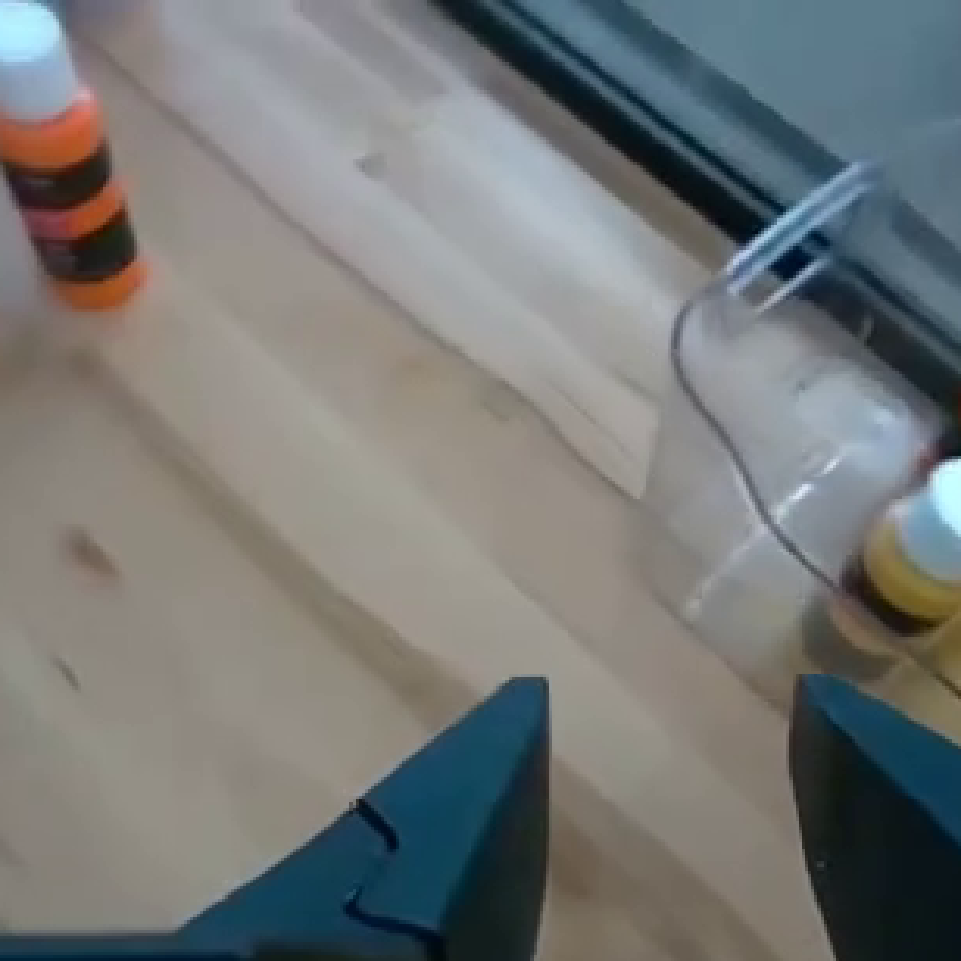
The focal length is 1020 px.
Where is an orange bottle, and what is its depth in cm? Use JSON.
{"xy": [45, 120], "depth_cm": 29.7}
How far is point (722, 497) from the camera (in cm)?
36.8
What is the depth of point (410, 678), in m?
0.317
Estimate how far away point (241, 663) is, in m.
0.310
